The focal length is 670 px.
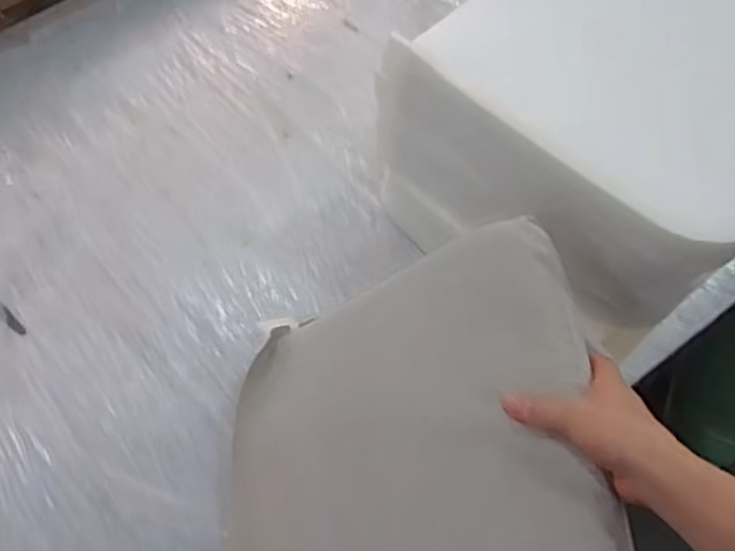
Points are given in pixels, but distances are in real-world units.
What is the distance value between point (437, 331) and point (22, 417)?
59.1 centimetres

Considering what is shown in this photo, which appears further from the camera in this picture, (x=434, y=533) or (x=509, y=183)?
(x=509, y=183)

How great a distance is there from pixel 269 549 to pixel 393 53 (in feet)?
1.926

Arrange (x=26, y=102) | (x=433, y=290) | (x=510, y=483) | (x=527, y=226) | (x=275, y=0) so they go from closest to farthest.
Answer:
(x=510, y=483) < (x=527, y=226) < (x=433, y=290) < (x=26, y=102) < (x=275, y=0)

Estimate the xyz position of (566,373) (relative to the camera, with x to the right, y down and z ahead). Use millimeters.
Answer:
(177, 88, 619)

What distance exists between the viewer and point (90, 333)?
3.115 ft

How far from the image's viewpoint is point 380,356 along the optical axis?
0.766m

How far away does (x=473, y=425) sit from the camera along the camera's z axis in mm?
655

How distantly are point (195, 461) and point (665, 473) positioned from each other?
1.917 feet

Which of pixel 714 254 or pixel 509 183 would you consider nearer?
pixel 714 254

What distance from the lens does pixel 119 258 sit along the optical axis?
1008mm

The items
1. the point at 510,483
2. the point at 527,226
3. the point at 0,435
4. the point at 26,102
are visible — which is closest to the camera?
the point at 510,483

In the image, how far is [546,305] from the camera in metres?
0.633

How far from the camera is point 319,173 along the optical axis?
109.5 cm

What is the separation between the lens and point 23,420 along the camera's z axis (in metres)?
0.881

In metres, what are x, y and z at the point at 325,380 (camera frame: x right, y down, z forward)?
(-0.052, 0.126, 0.795)

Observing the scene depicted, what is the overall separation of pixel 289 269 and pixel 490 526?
51.7 cm

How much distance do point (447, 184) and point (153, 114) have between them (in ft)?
1.946

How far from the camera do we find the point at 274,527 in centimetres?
75.6

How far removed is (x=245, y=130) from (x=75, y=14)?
18.23 inches

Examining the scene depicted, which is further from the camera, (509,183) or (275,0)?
(275,0)

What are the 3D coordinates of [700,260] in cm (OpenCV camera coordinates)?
(32.1, -1.4, 68.8)

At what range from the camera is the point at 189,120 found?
3.742ft
